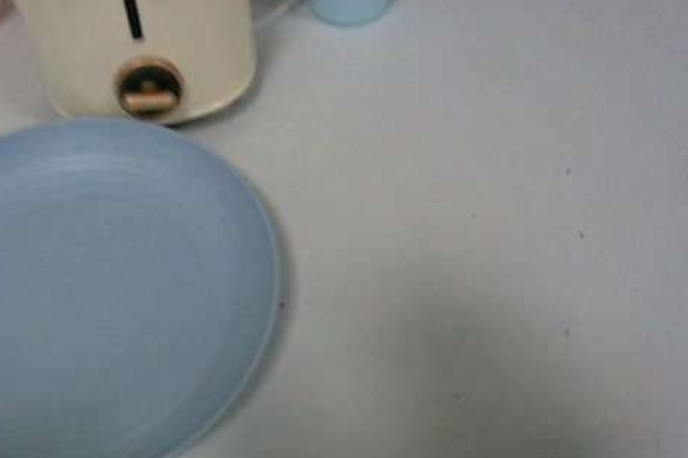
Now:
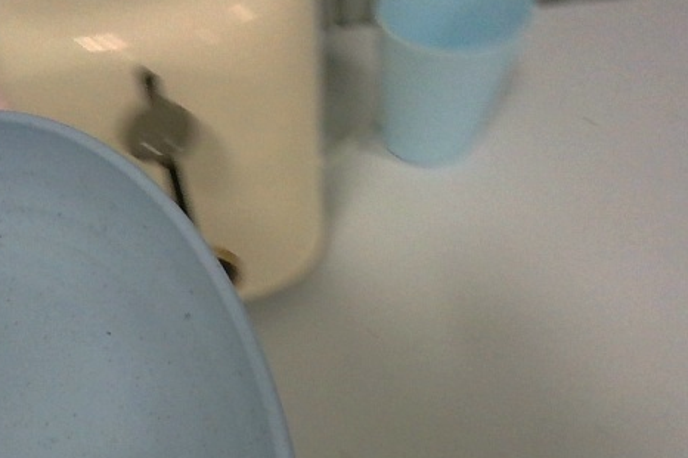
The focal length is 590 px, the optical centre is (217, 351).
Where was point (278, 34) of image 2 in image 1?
out of view
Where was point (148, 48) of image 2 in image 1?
out of view
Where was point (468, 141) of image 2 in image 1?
[381, 6]
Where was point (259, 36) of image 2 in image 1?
out of view
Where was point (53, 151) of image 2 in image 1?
out of view
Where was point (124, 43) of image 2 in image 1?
out of view
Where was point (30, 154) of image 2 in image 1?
out of view
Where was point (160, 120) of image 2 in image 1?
out of view
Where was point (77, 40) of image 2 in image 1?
out of view
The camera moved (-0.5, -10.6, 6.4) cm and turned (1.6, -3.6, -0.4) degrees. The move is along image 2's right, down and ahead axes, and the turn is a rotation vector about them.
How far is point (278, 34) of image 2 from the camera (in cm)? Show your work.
Match in image 1: out of view, so can't triangulate
Estimated depth ≈ 19.6 cm
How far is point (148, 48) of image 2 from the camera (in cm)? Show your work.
Match in image 1: out of view, so can't triangulate
Estimated depth ≈ 18.7 cm
